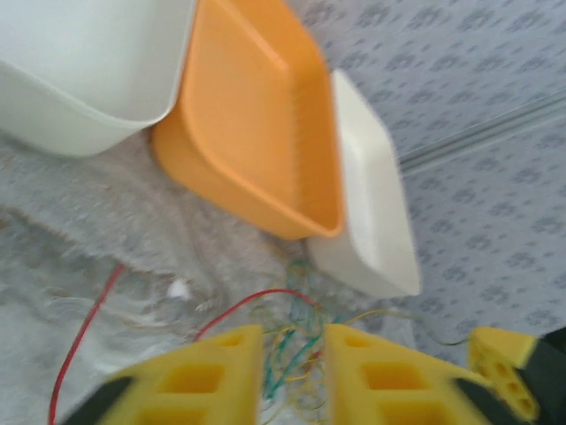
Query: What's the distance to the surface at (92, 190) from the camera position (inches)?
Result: The depth is 10.2 inches.
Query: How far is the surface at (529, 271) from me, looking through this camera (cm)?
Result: About 68.6 centimeters from the camera.
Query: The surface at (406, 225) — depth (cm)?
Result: Roughly 67.2 centimeters.
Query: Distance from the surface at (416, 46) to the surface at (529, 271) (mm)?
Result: That's roughly 489 millimeters.
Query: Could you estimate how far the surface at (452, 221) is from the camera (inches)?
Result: Estimated at 31.8 inches.
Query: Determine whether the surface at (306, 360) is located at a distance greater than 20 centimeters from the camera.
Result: yes
